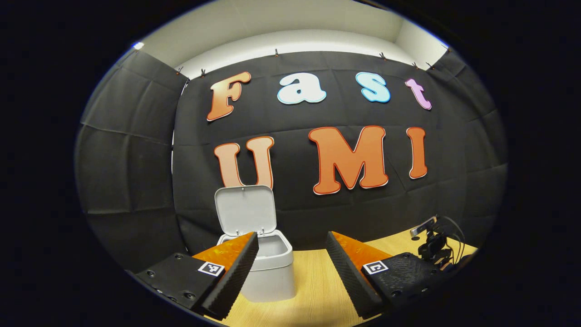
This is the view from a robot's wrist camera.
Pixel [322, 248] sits 68.2 centimetres from the camera.
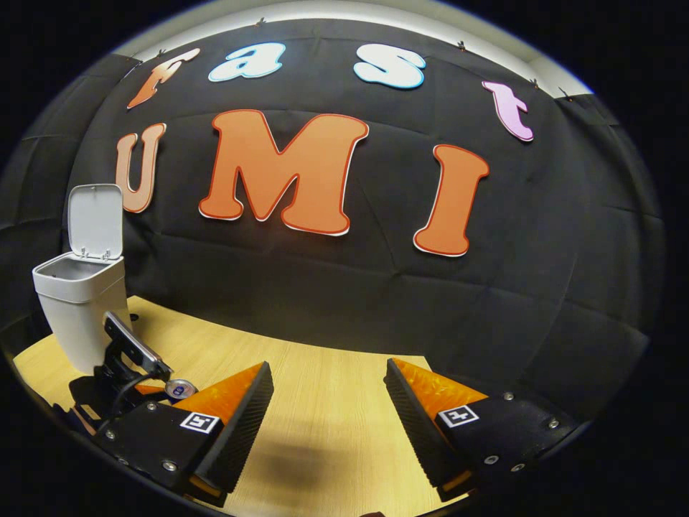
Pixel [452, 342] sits 67.2 centimetres from the camera.
